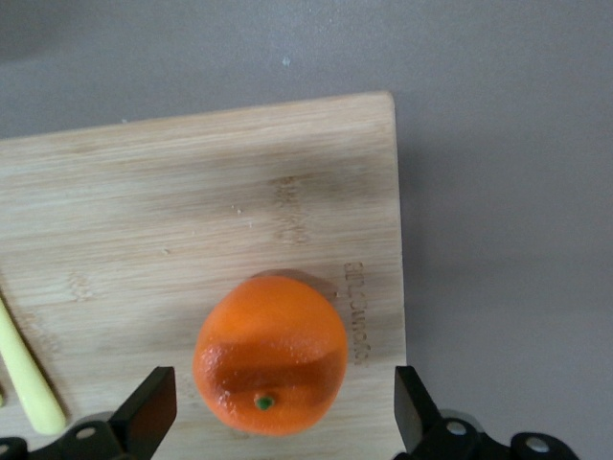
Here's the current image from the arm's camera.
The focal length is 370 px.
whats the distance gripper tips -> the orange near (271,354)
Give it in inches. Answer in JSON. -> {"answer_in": 0.6}
